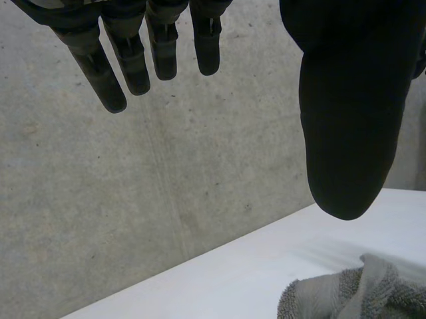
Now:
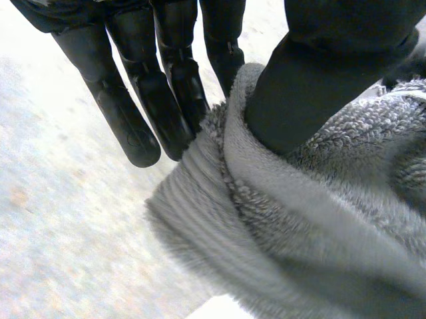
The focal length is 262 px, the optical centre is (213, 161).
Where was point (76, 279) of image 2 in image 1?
[69, 214]
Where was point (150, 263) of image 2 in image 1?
[136, 216]
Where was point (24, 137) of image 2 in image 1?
[45, 77]
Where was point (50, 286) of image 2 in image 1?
[45, 216]
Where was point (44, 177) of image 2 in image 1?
[56, 117]
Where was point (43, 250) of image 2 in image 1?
[44, 182]
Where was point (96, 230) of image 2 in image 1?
[93, 176]
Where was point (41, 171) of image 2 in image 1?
[54, 111]
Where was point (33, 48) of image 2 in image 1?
out of view
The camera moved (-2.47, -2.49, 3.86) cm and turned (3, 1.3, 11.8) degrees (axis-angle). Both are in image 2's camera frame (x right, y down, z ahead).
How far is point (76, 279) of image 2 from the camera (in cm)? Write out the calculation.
Match in image 1: (69, 214)
Lens distortion: small
Without the rotation = (69, 214) rotated by (-3, -1.3, -11.8) degrees = (75, 259)
Shift in y = 259 - 279 = -20 px
Pixels from centre = 259 - 161 = 98 px
Depth = (focal length * move down - pixels from centre * move ahead) / shift = (262 * (-2.49) - 98 * 3.86) / (-20) = (-652.38 - 378.28) / (-20) = -1030.66 / (-20) = 51.5 cm
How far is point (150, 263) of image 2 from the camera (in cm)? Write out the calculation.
Match in image 1: (136, 216)
Lens distortion: small
Without the rotation = (136, 216) rotated by (-3, -1.3, -11.8) degrees = (143, 246)
Shift in y = 246 - 263 = -17 px
Pixels from centre = 246 - 161 = 85 px
Depth = (focal length * move down - pixels from centre * move ahead) / shift = (262 * (-2.49) - 85 * 3.86) / (-17) = (-652.38 - 328.1) / (-17) = -980.48 / (-17) = 57.7 cm
